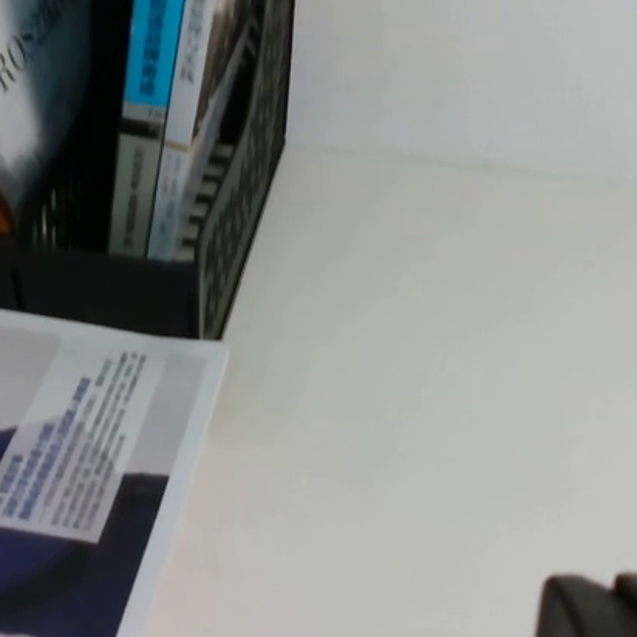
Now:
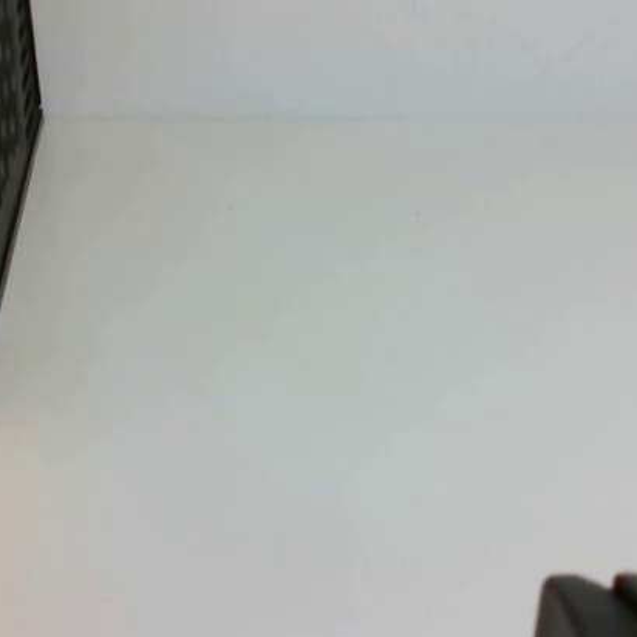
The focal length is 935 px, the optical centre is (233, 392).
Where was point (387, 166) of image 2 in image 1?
[585, 234]
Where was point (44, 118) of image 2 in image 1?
[285, 145]
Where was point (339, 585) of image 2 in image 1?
[454, 622]
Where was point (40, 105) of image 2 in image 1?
[284, 135]
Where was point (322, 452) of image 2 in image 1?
[464, 507]
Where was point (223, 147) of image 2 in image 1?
[437, 195]
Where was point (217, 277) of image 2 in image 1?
[407, 328]
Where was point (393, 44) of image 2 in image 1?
[615, 118]
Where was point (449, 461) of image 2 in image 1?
[570, 536]
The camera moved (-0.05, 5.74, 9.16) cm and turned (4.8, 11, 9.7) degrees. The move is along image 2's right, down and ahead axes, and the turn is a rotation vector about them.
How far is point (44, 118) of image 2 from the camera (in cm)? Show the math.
In image 1: (285, 145)
Lens distortion: small
With the camera's turn undone = (285, 145) rotated by (-4.8, -11, -9.7) degrees = (70, 235)
Disparity in y = 235 − 118 = 117 px
Pixels from centre = 235 − 392 = -157 px
Depth = (focal length × move down − pixels from centre × move ahead) / disparity = (935 × 5.74 − (-157) × 9.16) / 117 = (5366.9 − (-1438.12)) / 117 = 6805.02 / 117 = 58.2 cm
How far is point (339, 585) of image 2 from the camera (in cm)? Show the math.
In image 1: (454, 622)
Lens distortion: small
With the camera's turn undone = (454, 622) rotated by (-4.8, -11, -9.7) degrees = (316, 673)
Disparity in y = 673 − 585 = 88 px
Pixels from centre = 673 − 392 = 281 px
Depth = (focal length × move down − pixels from centre × move ahead) / disparity = (935 × 5.74 − 281 × 9.16) / 88 = (5366.9 − 2573.96) / 88 = 2792.94 / 88 = 31.7 cm
